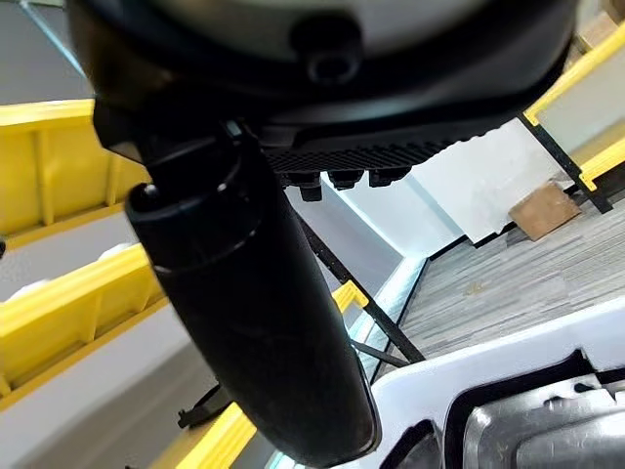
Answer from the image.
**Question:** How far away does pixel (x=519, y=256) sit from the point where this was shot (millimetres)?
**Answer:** 1486 mm

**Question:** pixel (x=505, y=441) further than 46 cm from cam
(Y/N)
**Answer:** N

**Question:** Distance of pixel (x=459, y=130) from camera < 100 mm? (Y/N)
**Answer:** Y

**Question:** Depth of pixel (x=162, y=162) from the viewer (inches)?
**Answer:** 2.5 in

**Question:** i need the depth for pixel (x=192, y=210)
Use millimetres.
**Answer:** 63 mm

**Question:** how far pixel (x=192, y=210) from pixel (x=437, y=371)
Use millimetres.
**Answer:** 447 mm

